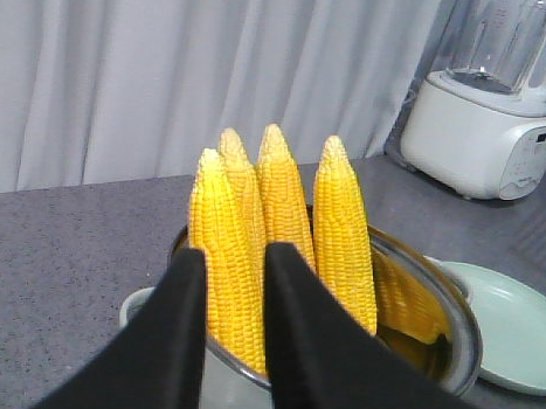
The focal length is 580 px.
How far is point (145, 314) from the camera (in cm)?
8.8
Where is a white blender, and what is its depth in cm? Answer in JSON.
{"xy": [482, 127], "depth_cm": 91.6}
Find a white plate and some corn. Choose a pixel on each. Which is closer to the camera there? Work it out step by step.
White plate: pixel (539, 353), depth ≈ 62.9 cm
Corn: pixel (282, 192), depth ≈ 49.6 cm
Comparison: 49.6 < 62.9
Closer to the camera: corn
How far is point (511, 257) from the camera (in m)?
0.825
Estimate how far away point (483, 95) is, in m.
0.928
